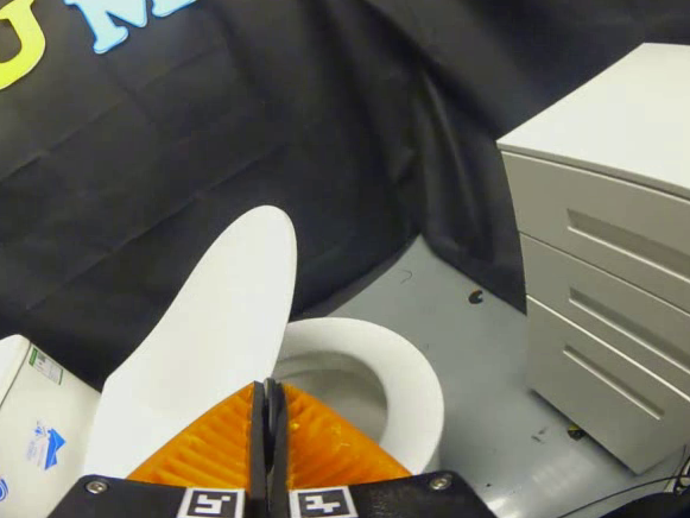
Is the point at (56,84) set back farther from the camera than the point at (330,50)?
Nope

Tell me how far into the scene the point at (238,21) sits, measured from the camera. Roughly is fine. Reply in plain English.
Its depth is about 898 millimeters.

What depth does the camera see the point at (46,71) at? Roughly is fine. Reply in plain English.
It's about 726 millimeters away.

How far from the camera would you say the point at (424,84) is? Roughly is fine. Reply in plain English.
It's about 1002 millimeters away.

Tell me the distance between the camera and the point at (334,246). Roughly is fine. Reply in plain English.
Approximately 1231 millimeters.

